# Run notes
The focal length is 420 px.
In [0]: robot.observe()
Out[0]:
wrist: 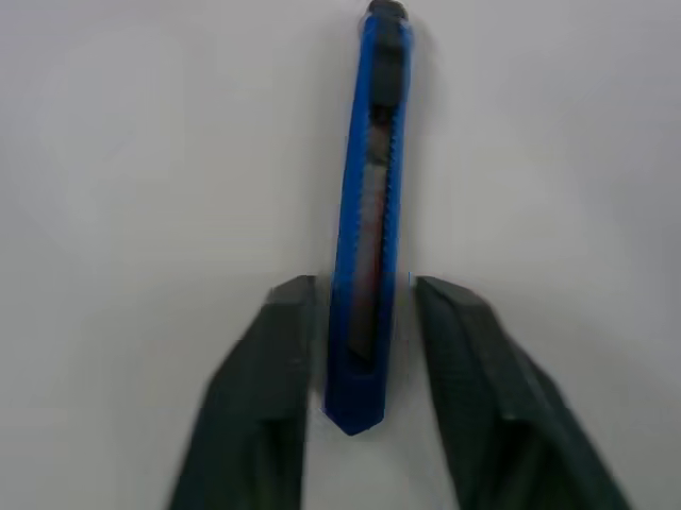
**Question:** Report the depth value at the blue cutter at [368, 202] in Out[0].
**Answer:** 10.5 centimeters

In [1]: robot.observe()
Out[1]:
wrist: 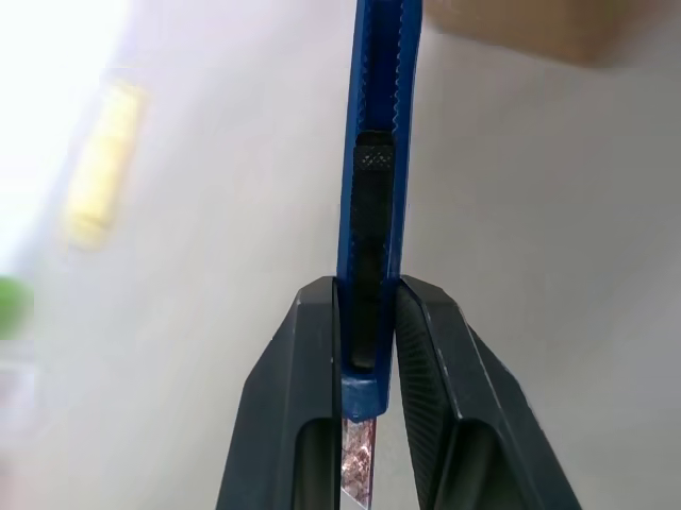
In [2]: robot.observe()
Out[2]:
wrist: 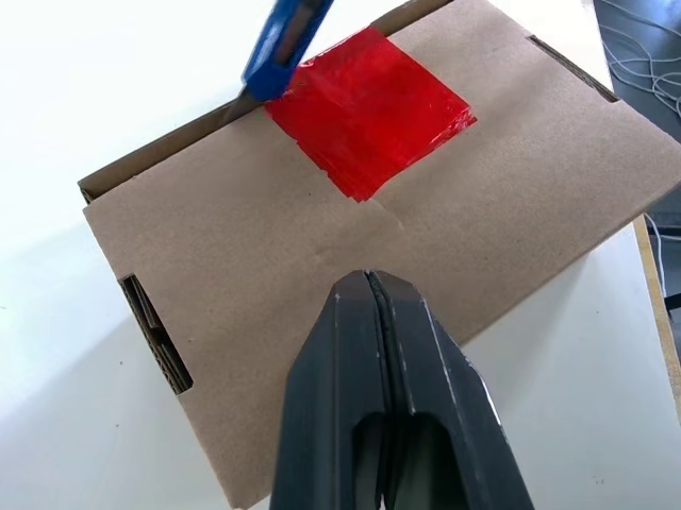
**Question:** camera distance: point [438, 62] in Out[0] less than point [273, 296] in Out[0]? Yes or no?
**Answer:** No

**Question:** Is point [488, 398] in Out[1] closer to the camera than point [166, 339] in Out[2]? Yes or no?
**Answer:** Yes

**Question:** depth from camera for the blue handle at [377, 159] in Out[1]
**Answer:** 9.0 centimeters

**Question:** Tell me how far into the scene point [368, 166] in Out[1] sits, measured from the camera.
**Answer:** 9.0 centimeters

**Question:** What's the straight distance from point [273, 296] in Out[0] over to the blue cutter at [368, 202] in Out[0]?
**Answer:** 3.5 centimeters

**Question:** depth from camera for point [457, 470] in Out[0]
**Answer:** 7.4 centimeters

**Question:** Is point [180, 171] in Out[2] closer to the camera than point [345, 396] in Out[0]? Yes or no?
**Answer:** No

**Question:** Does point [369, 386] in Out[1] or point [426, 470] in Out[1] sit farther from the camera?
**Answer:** Point [369, 386] in Out[1]

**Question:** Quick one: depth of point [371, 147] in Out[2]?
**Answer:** 12.4 centimeters

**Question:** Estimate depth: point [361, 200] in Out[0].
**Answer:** 10.4 centimeters

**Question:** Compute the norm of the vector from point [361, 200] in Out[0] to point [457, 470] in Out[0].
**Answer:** 6.2 centimeters

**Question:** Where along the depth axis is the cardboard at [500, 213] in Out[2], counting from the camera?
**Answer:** 11.1 centimeters

